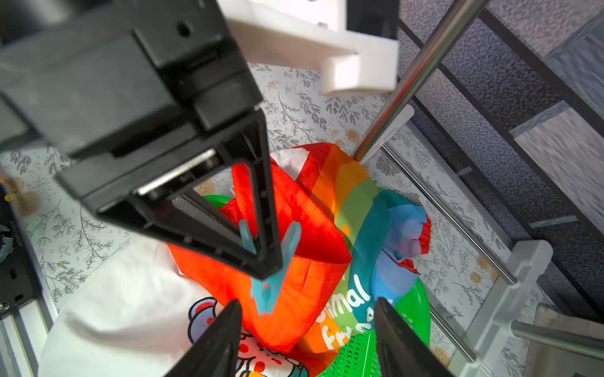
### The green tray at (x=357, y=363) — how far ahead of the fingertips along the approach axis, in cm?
About 12.4 cm

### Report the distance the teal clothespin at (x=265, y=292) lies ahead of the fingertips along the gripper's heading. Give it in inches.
About 1.0 in

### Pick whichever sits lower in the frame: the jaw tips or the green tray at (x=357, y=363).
The green tray at (x=357, y=363)

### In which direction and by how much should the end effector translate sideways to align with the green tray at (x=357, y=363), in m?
Right 0.082 m

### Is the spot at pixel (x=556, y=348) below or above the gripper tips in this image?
Below

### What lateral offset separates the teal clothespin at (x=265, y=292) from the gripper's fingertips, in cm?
Left 2.4 cm

